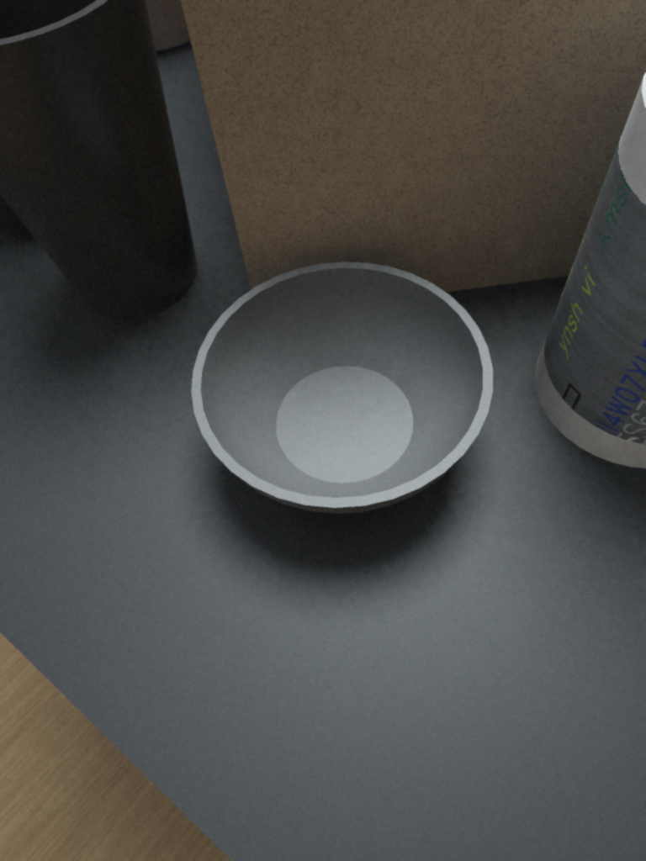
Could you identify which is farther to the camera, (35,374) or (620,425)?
(35,374)

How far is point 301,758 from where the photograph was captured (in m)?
0.169

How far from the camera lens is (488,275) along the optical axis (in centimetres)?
24.8

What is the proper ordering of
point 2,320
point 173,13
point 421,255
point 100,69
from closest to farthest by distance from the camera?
point 100,69 < point 421,255 < point 2,320 < point 173,13

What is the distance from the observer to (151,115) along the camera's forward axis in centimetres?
19.7

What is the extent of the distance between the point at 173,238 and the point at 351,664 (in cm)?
16.9

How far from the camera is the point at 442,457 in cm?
19.0

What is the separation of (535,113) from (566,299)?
2.30 inches

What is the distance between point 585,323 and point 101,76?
156 mm

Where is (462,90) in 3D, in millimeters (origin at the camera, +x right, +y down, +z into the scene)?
(41, -101, 180)

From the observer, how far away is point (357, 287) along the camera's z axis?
22.1 centimetres

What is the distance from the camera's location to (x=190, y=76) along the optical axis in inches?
13.88

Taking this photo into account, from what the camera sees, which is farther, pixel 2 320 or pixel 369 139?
pixel 2 320

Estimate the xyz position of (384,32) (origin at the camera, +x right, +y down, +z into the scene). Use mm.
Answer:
(17, -107, 164)

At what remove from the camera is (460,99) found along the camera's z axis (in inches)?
7.20

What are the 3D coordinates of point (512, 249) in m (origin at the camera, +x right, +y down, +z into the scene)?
(0.074, -0.070, 0.237)

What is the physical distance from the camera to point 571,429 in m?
0.209

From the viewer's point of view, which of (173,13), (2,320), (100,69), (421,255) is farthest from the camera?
(173,13)

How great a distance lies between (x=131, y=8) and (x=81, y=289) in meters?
0.106

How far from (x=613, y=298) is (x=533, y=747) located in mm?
123

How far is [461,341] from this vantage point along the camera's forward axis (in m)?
0.204

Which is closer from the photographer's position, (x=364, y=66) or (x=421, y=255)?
(x=364, y=66)

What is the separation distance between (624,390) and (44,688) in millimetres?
826
